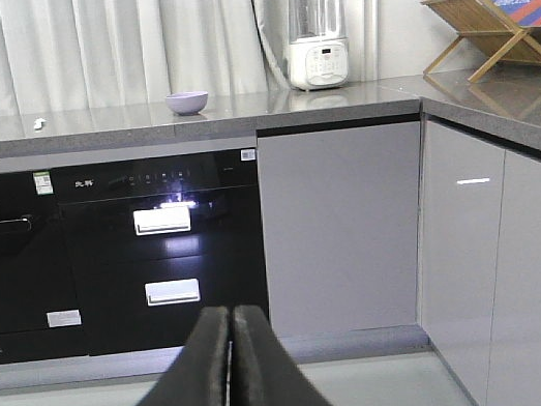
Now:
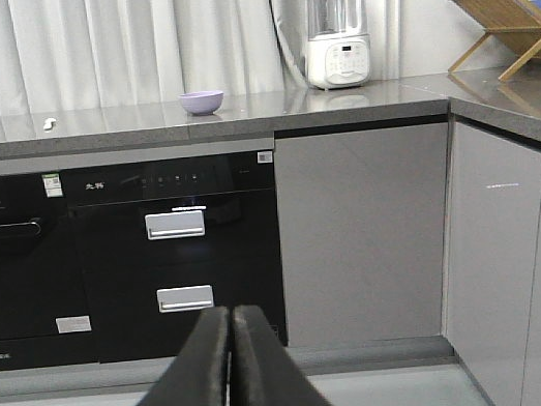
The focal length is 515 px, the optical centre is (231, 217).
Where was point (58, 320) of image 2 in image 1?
[49, 314]
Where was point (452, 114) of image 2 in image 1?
[424, 113]
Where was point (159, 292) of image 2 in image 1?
[147, 286]
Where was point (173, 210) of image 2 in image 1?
[160, 206]
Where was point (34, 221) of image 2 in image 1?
[25, 217]
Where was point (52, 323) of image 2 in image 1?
[43, 317]
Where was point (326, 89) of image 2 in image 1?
[307, 90]
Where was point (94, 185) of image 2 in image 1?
[84, 183]
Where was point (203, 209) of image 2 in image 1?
[189, 205]
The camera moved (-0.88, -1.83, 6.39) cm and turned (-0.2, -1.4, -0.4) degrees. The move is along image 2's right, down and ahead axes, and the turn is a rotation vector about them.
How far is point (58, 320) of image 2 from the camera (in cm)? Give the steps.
Match in image 1: (49, 314)
Lens distortion: small
Without the rotation = (49, 314) rotated by (0.2, 1.4, 0.4) degrees = (62, 310)
Parallax in y = 310 − 320 = -10 px
Pixels from centre = 310 − 217 = 93 px
Depth = (focal length × move down − pixels from centre × move ahead) / parallax = (515 × (-1.83) − 93 × 6.39) / (-10) = (-942.45 − 594.27) / (-10) = -1536.72 / (-10) = 153.7 cm
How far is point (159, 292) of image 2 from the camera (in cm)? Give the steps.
Match in image 1: (147, 286)
Lens distortion: small
Without the rotation = (147, 286) rotated by (0.2, 1.4, 0.4) degrees = (159, 283)
Parallax in y = 283 − 292 = -9 px, too small to triangulate
Depth by eye ≈ 148.8 cm
